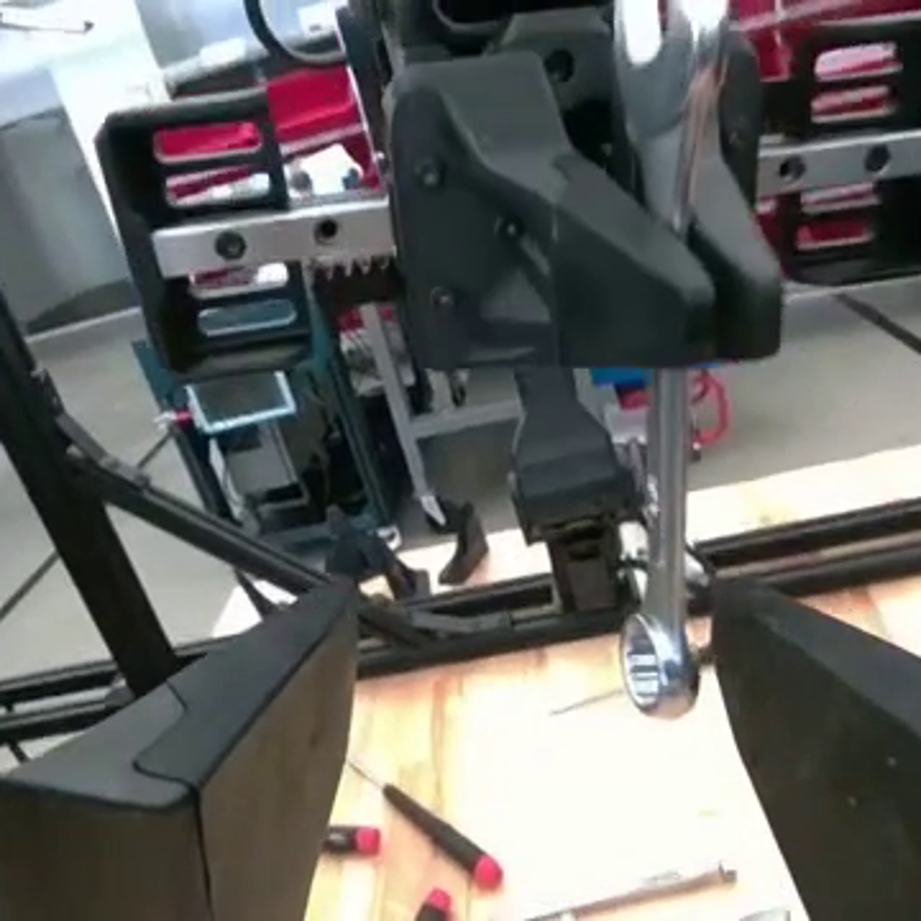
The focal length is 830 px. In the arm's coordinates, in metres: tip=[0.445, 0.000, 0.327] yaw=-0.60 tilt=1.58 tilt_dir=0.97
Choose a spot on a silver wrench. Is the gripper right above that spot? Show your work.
Silver wrench: pixel (658, 461)
Where the gripper would land: below the picture
Gap right in the picture ≈ 0.024 m
Gap up in the picture ≈ 0.029 m
Picture right, in the arm's axes = (cos(yaw), sin(yaw)) = (cos(-0.60), sin(-0.60)) = (0.825, -0.565)
Picture up, in the arm's axes = (-sin(yaw), cos(yaw)) = (0.565, 0.825)
Move = gap right × picture right + gap up × picture up = 0.024 × (0.825, -0.565) + 0.029 × (0.565, 0.825) = (0.036, 0.010) m
New position = tip + move = (0.445, 0.000) + (0.036, 0.010) = (0.481, 0.010) m
Length of the move = √(0.036² + 0.010²) = 0.037 m
Lined up (within 0.02 m)? 0.037 ≥ 0.02, so no
